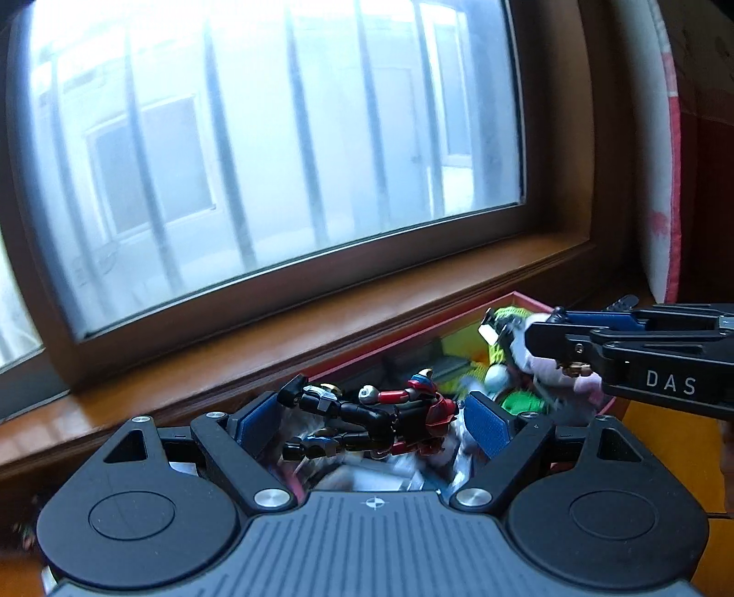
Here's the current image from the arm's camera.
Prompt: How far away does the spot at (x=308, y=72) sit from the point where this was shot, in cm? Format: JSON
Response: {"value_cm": 40.5}

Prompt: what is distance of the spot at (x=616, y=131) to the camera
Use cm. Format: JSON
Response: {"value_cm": 39.8}

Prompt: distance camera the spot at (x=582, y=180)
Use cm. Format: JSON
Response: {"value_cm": 43.8}

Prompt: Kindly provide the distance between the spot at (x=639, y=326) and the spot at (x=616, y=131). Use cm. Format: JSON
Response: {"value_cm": 46.8}

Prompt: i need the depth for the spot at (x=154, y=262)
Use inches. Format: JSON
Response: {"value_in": 16.0}

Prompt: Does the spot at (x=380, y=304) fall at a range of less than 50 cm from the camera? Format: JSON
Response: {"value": true}

